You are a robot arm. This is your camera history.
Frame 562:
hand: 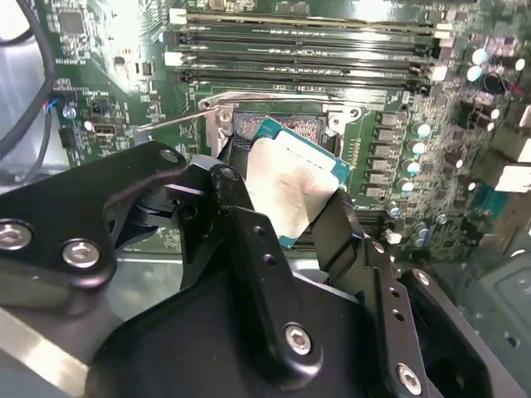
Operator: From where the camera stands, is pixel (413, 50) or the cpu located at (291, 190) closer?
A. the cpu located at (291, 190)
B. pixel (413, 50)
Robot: A
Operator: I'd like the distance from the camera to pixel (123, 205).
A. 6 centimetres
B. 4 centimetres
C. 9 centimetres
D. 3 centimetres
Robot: C
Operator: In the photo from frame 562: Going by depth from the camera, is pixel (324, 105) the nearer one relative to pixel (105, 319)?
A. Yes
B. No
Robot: B
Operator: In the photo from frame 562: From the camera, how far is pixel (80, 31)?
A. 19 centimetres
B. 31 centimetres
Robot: A
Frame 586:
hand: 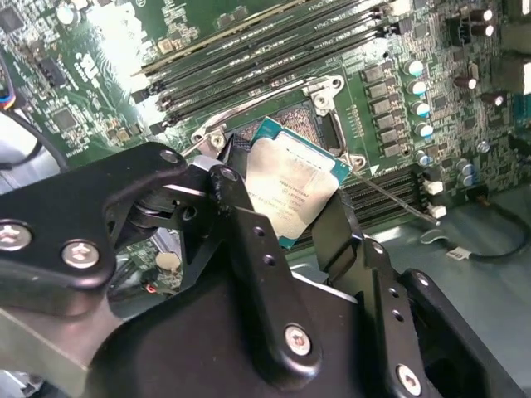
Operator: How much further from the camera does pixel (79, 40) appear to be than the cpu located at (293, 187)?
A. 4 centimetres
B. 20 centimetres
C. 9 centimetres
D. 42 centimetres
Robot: A
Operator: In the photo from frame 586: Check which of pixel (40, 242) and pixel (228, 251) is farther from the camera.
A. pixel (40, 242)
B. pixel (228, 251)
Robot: B
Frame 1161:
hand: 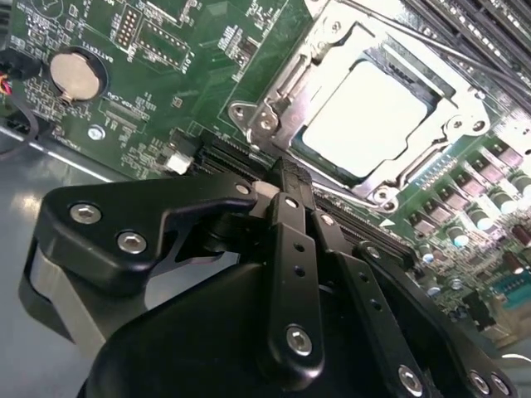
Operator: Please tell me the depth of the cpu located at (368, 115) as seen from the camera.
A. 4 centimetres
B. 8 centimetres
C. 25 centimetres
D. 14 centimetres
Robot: D
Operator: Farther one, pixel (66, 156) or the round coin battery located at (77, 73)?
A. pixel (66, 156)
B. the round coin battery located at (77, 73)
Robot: A
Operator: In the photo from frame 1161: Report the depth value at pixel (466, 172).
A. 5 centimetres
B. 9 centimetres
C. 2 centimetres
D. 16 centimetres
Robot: D
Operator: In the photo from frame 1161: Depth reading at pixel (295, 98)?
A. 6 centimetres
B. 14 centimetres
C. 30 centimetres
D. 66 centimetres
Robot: B
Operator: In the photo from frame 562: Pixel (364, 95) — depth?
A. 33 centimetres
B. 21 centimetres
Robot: B
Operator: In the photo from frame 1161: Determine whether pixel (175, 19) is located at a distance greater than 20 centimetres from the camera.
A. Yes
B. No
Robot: B
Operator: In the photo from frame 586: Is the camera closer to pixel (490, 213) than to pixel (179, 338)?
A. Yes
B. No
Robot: B
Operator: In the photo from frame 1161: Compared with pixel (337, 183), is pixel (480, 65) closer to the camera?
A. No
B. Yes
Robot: B
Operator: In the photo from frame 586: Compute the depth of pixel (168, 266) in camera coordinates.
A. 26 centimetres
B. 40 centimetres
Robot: A
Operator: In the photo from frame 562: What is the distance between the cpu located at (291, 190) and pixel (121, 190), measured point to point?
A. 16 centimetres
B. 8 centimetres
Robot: B
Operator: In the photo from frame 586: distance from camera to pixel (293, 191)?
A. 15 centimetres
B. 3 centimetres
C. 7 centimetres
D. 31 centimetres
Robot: A
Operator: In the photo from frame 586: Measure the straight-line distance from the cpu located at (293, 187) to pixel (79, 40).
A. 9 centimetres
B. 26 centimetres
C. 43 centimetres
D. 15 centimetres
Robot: D
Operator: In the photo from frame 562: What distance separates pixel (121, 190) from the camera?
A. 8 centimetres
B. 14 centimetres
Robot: A
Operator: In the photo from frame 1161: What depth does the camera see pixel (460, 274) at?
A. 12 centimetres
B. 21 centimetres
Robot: B
